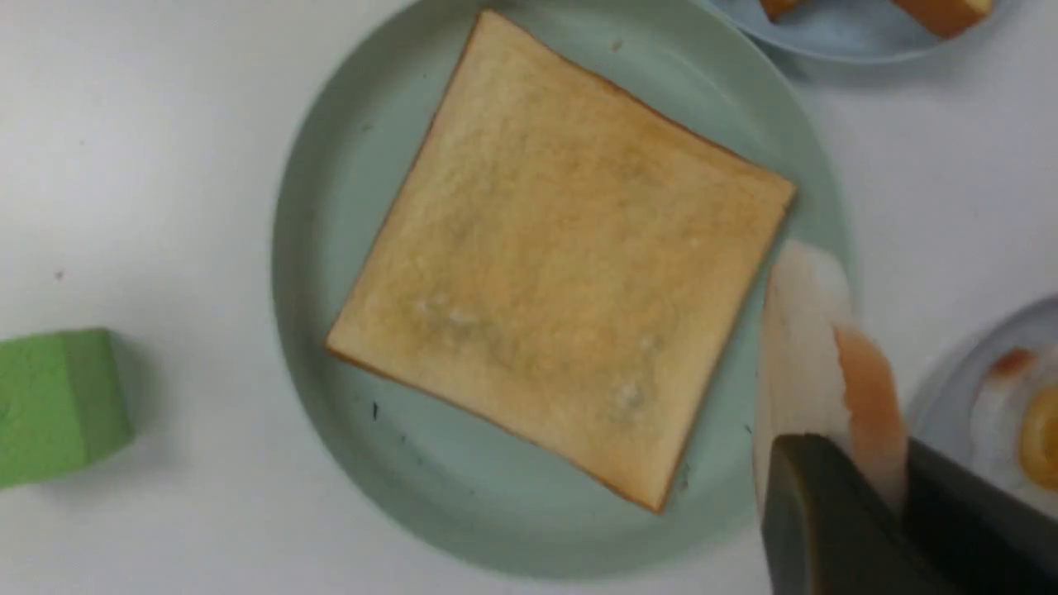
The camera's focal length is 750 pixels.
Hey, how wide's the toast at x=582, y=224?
About 11.3 centimeters
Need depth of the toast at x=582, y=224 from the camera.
About 23.4 centimeters
